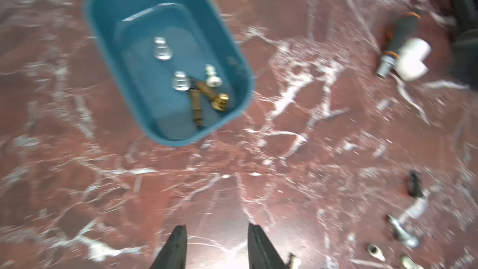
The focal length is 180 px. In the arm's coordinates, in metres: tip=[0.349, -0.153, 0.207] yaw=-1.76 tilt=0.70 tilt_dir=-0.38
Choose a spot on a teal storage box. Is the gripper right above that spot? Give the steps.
Teal storage box: pixel (103, 20)
Spot straight below the gripper: (196, 192)
Gap right in the picture ≈ -0.147 m
Gap up in the picture ≈ 0.235 m
Picture right, in the arm's axes = (cos(yaw), sin(yaw)) = (cos(-1.76), sin(-1.76)) = (-0.188, -0.982)
Picture up, in the arm's axes = (-sin(yaw), cos(yaw)) = (0.982, -0.188)
Move = gap right × picture right + gap up × picture up = -0.147 × (-0.188, -0.982) + 0.235 × (0.982, -0.188) = (0.258, 0.100) m
Target = tip + move = (0.349, -0.153) + (0.258, 0.100) = (0.607, -0.053) m
Length of the move = √(0.258² + 0.100²) = 0.277 m
Lined up (within 0.02 m)? 0.277 ≥ 0.02, so no
